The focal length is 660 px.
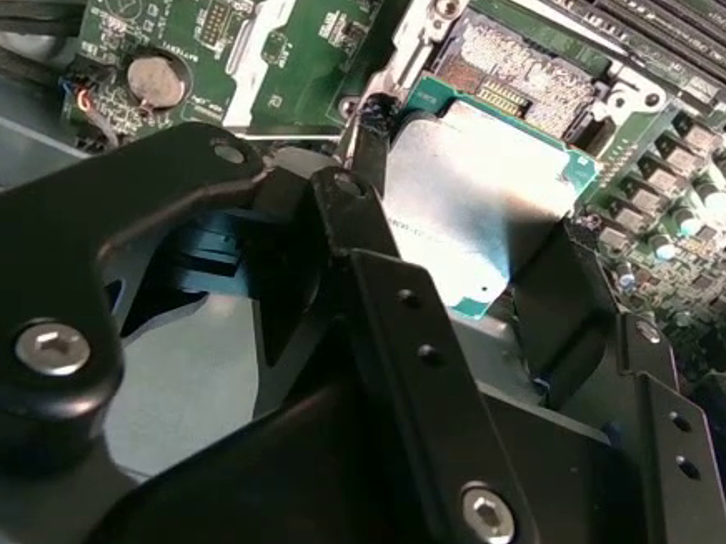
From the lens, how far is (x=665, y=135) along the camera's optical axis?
23.5 centimetres

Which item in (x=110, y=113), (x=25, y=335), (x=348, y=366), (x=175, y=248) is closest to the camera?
(x=25, y=335)

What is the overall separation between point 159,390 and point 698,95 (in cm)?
20.7

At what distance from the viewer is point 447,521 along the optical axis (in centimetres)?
6.3

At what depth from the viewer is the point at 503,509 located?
2.60 inches

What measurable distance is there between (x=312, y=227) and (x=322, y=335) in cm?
2.1

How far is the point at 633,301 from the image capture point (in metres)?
0.286

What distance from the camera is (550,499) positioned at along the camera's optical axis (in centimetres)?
8.0

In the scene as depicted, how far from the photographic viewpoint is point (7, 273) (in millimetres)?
72

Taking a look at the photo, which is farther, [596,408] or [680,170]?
[680,170]

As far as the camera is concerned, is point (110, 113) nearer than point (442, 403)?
No

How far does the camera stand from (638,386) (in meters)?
0.100

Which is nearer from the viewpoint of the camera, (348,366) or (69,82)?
(348,366)

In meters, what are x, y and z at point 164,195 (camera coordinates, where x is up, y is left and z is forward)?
(0.011, 0.027, 0.093)

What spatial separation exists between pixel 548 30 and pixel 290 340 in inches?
6.30

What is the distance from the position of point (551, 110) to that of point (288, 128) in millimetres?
98

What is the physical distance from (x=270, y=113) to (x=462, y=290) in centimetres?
12.6

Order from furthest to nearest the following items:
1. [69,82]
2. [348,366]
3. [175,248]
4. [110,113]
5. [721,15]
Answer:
[110,113]
[69,82]
[721,15]
[175,248]
[348,366]

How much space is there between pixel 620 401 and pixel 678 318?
214 millimetres

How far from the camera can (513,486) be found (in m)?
0.069

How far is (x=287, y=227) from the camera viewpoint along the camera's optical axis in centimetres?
11.3

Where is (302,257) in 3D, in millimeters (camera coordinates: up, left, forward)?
(3, 10, 110)

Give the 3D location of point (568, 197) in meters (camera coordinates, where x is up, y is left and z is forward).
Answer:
(0.017, -0.047, 0.145)
